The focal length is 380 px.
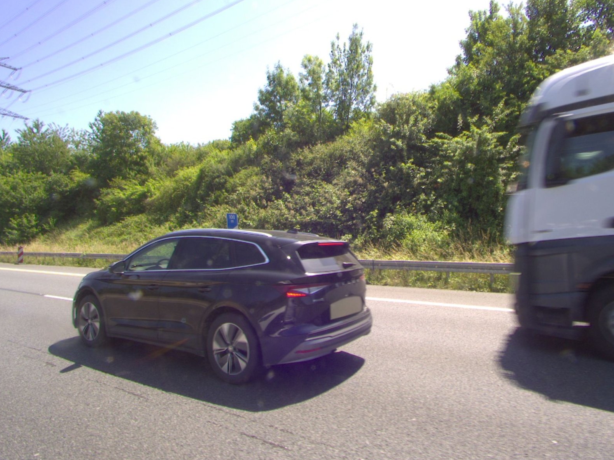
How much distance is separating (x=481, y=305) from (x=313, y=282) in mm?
6209

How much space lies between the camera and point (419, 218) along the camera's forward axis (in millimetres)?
15784

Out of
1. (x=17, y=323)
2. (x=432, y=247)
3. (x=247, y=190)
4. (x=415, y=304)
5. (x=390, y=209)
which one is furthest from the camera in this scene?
(x=247, y=190)

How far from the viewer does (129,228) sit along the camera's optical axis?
28999 mm

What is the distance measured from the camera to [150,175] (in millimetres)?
37371

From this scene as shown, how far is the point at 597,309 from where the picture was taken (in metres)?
4.44

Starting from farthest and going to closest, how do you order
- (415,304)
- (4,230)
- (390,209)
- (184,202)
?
(4,230) > (184,202) > (390,209) > (415,304)

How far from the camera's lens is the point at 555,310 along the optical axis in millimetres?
4719

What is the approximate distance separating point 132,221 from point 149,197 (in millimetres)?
2857

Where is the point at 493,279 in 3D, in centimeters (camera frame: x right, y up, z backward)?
(556, -142, -1108)

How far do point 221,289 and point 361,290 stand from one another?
59.0 inches

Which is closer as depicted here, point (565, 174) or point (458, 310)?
point (565, 174)

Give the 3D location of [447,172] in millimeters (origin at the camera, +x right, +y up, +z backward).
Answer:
(6051, 2379, -16172)

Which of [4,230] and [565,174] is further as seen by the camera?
[4,230]

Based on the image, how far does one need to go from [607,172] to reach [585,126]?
0.64m

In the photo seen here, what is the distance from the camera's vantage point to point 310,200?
1969 cm

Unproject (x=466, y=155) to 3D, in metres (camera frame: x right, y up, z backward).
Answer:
(6.79, 3.04, -16.03)

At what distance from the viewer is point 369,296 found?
4.40m

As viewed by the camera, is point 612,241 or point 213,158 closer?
point 612,241

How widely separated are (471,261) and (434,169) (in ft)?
22.6

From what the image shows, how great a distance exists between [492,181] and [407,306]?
914cm

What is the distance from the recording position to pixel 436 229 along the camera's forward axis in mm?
14618

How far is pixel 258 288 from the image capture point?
3.82m
